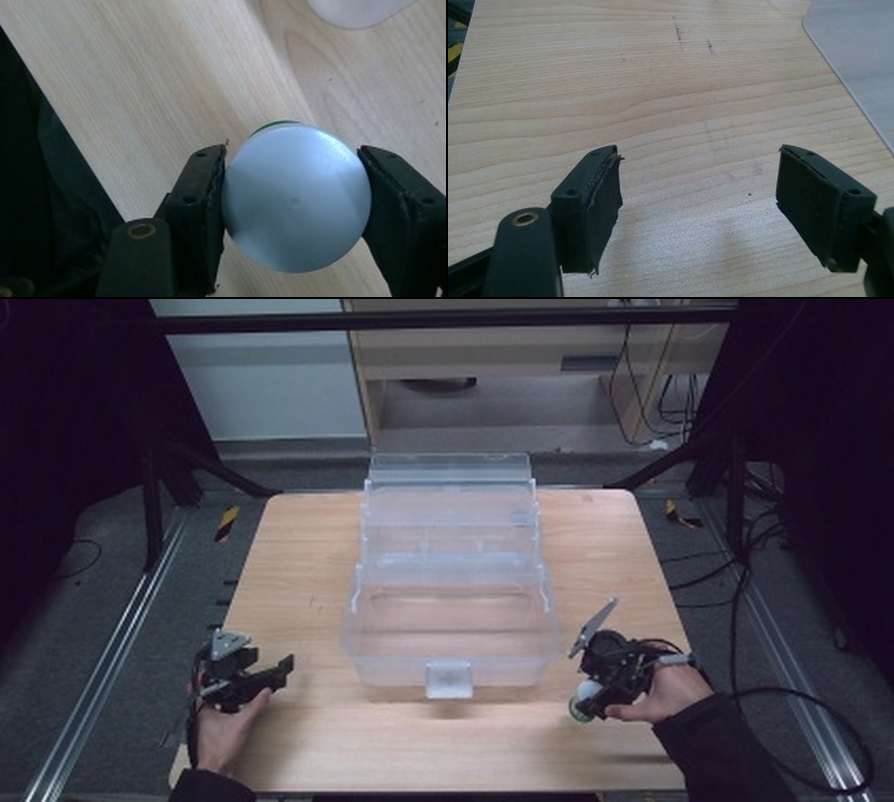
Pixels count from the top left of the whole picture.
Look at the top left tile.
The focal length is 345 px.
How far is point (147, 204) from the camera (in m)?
0.195
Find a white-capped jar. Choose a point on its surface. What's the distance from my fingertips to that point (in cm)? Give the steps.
Where the fingertips would meet: at (289, 169), depth ≈ 11.2 cm
White-capped jar: at (294, 198), depth ≈ 8.6 cm
Ahead = object depth − fingertip depth = 8.6 − 11.2 = -2.6 cm
Right of the fingertips ≈ -0.1 cm
Down from the fingertips ≈ 0.6 cm
Straight-line distance = √(ahead² + right² + down²) = √((-2.6)² + (-0.1)² + 0.6²) = 2.7 cm
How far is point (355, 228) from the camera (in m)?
0.088
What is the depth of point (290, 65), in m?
0.186
